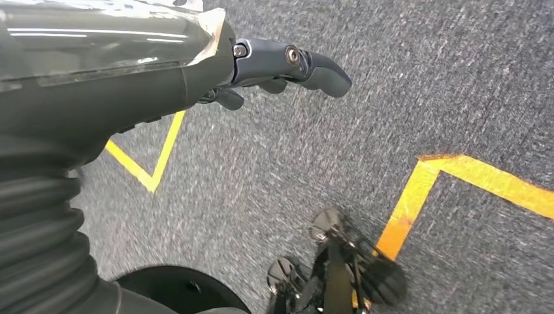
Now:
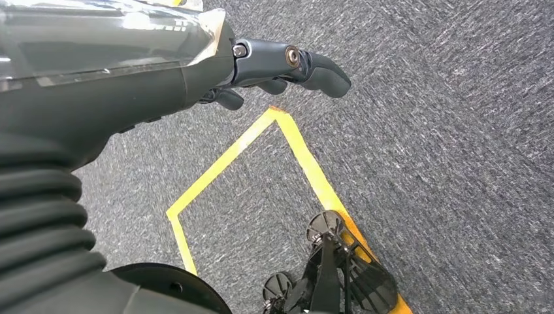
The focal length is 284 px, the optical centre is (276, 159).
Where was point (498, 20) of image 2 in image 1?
out of view
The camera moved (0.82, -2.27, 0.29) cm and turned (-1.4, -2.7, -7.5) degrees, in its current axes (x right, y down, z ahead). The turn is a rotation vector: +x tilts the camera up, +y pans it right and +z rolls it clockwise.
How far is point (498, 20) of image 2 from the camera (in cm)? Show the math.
Same point in image 1: out of view, so can't triangulate
Depth: about 37.6 cm
